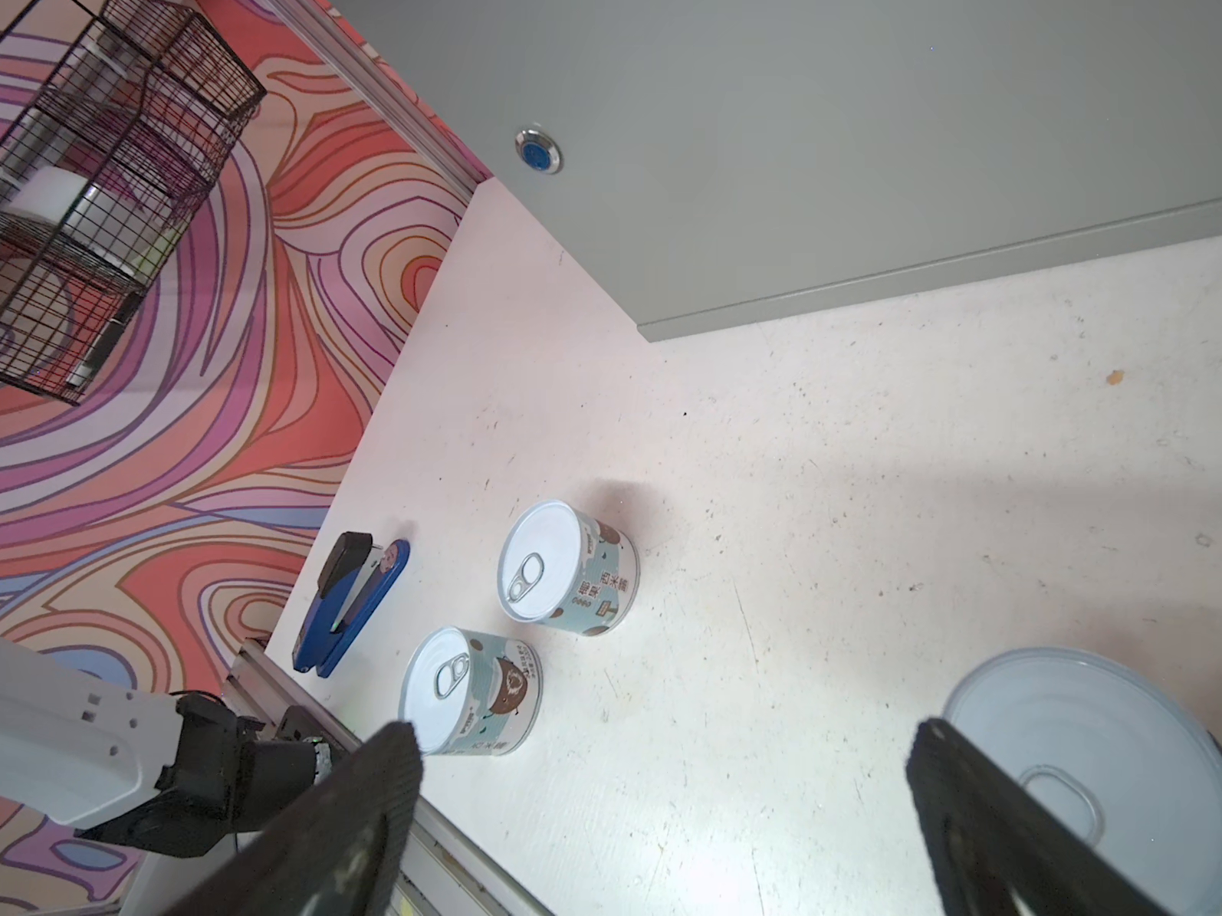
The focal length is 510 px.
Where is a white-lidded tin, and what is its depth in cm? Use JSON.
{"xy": [567, 563], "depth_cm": 31.7}
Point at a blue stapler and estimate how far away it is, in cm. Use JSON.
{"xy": [358, 576], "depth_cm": 51.2}
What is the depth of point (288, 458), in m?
0.707
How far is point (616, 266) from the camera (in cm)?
37.0
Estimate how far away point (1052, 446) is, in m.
0.249
